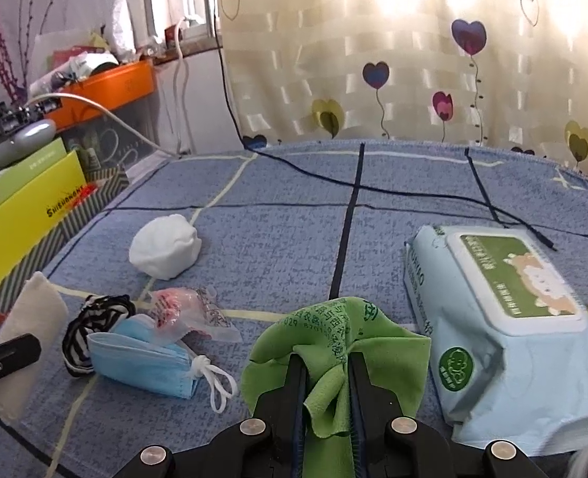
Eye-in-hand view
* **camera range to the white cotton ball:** 26 cm
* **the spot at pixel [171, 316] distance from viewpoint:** 18 cm
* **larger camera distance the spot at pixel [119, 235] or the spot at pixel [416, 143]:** the spot at pixel [416, 143]
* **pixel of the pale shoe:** not in this picture
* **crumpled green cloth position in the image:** [340, 343]
